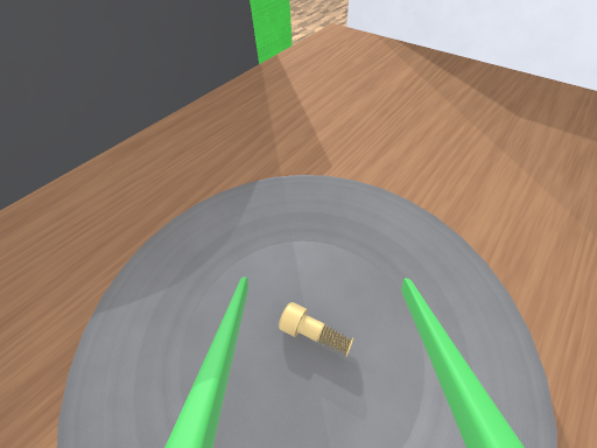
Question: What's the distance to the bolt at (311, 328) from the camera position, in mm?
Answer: 173

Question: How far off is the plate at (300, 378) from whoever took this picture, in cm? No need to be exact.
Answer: 17

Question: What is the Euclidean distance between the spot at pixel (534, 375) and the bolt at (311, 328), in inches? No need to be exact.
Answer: 5

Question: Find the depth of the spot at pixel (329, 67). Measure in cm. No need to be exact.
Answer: 41

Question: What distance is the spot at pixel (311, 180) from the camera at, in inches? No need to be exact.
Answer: 10

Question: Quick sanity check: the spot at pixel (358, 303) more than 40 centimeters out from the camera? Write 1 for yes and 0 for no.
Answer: 0

